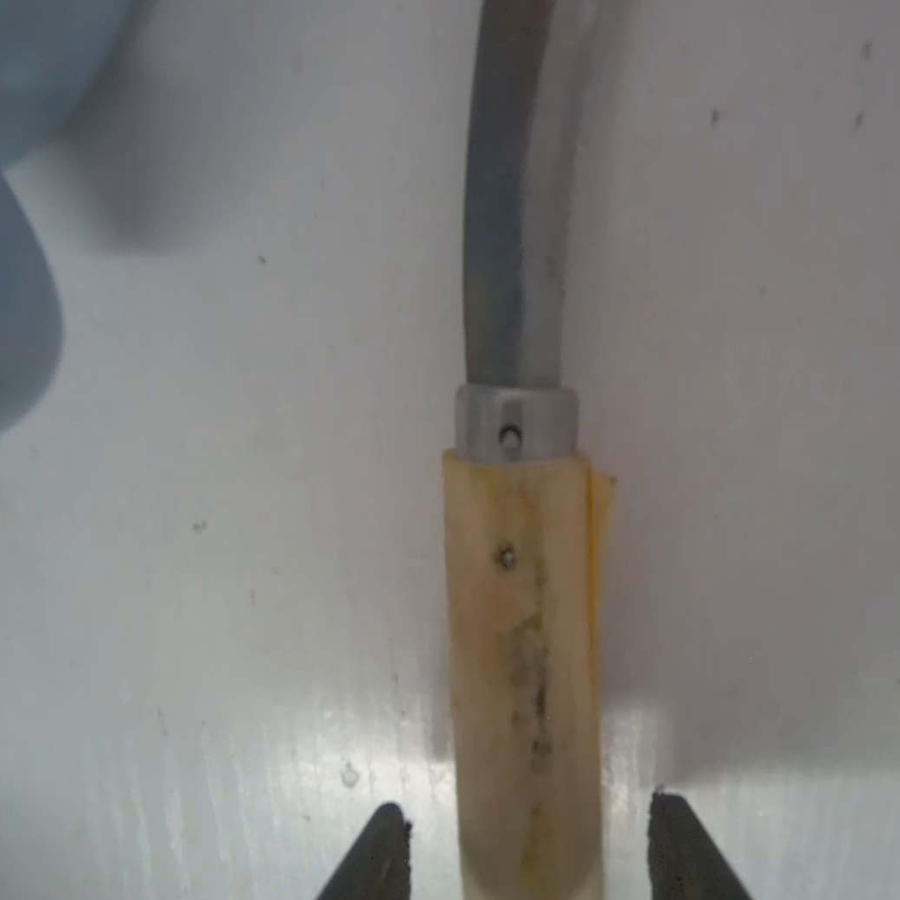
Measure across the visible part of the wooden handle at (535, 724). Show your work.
Real span: about 2.2 cm
Edges: (454, 724), (598, 724)
Apparent span = 598 - 454 = 144 px
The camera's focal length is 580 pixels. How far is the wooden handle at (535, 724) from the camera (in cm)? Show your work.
Distance = focal length * real span / apparent span = 580 * 2.2 / 144 = 8.9 cm
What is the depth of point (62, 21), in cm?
7.8
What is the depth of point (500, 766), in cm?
8.7
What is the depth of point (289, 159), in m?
0.084
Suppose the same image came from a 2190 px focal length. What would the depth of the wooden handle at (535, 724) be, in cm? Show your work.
Distance = focal length * real span / apparent span = 2190 * 2.2 / 144 = 33.5 cm
